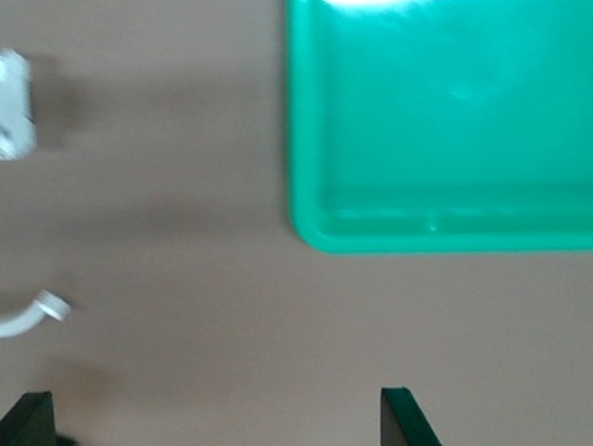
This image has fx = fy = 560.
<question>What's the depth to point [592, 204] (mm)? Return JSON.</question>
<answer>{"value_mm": 491}</answer>
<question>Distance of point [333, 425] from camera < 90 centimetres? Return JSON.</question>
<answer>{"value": true}</answer>
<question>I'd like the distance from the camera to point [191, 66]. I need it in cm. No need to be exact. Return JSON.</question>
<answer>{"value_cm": 44}</answer>
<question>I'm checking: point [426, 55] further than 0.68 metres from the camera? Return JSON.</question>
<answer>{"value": false}</answer>
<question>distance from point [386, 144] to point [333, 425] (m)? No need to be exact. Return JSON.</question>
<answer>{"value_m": 0.28}</answer>
